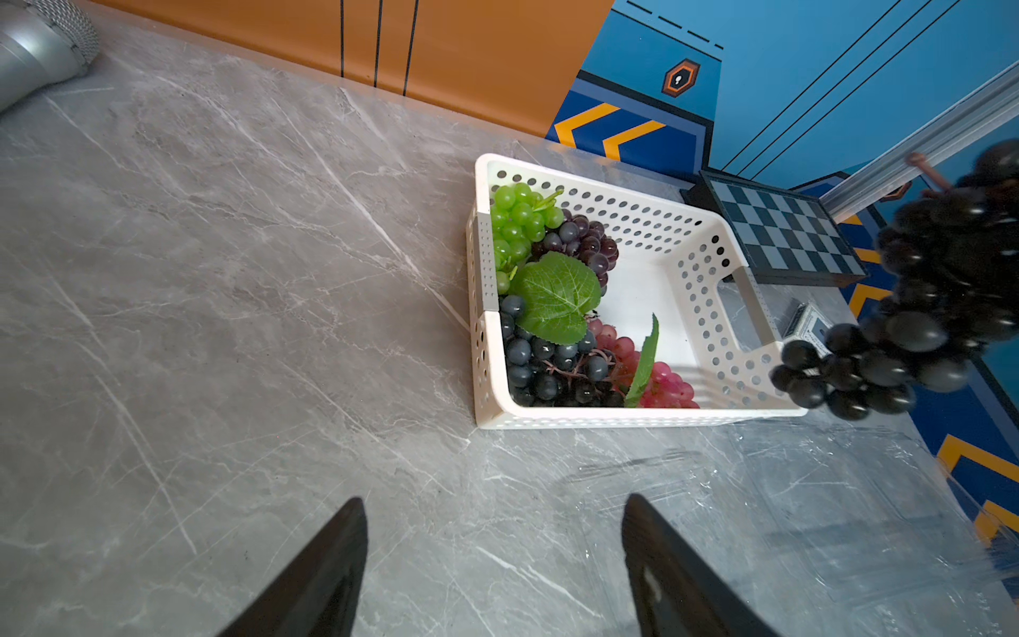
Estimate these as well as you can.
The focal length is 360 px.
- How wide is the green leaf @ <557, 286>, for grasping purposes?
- 6.4 cm
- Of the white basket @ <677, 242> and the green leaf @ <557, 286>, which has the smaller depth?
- The green leaf
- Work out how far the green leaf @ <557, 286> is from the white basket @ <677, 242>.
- 22.8 cm
